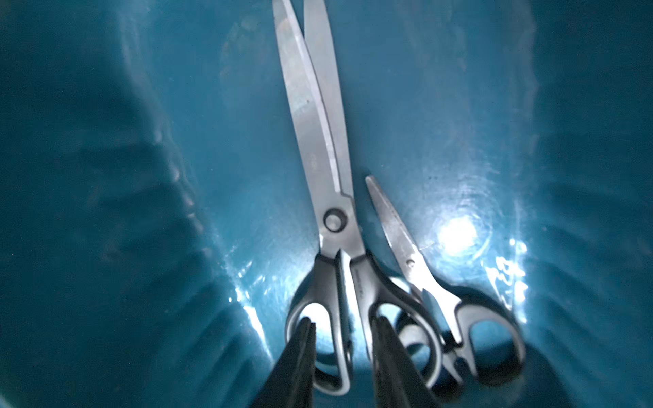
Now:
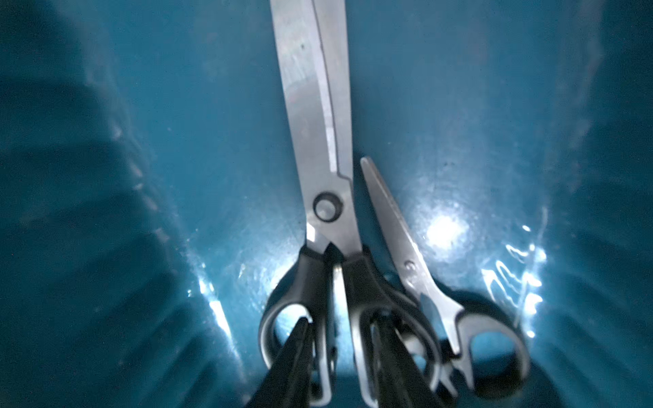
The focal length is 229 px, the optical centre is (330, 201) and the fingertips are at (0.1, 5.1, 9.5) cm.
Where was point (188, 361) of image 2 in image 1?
[230, 360]
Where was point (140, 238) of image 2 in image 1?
[191, 256]
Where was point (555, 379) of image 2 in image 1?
[551, 359]
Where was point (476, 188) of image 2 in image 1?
[458, 195]
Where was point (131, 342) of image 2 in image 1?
[185, 342]
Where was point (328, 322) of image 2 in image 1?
[343, 319]
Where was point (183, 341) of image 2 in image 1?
[225, 341]
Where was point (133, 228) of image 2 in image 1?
[186, 249]
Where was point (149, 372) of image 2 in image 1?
[200, 366]
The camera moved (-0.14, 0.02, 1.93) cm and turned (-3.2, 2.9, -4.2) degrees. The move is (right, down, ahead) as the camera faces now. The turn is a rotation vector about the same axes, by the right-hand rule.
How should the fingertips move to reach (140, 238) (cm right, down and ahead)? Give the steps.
In image 1: (191, 256)
Lens distortion: small
Without the rotation = (191, 256) rotated by (3.2, -2.9, 4.2) degrees = (173, 233)
Disparity in x = 173 - 140 = 33 px
Pixels from centre = 173 - 330 = -157 px
Depth = (focal length * move right - pixels from centre * move ahead) / disparity = (229 * (-0.14) - (-157) * 1.93) / 33 = (-32.06 - (-303.01)) / 33 = 270.95 / 33 = 8.2 cm
Right of the camera ~ -6.9 cm
Down from the camera ~ 1.2 cm
From the fingertips = (right, down, depth) - fingertips = (-6.9, 1.2, 8.2) - (0.1, 5.1, 9.5) = (-7.0, -3.9, -1.3) cm
Between the fingers? no
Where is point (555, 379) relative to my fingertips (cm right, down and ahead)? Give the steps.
In image 1: (551, 359)
Lens distortion: small
Without the rotation = (551, 359) rotated by (3.2, -2.9, 4.2) degrees = (512, 348)
Disparity in x = 512 - 555 = -43 px
Pixels from centre = 512 - 330 = 182 px
Depth = (focal length * move right - pixels from centre * move ahead) / disparity = (229 * (-0.14) - 182 * 1.93) / (-43) = (-32.06 - 351.26) / (-43) = -383.32 / (-43) = 8.9 cm
Right of the camera ~ 8.8 cm
Down from the camera ~ 6.5 cm
From the fingertips = (right, down, depth) - fingertips = (8.8, 6.5, 8.9) - (0.1, 5.1, 9.5) = (8.7, 1.4, -0.6) cm
Between the fingers? no
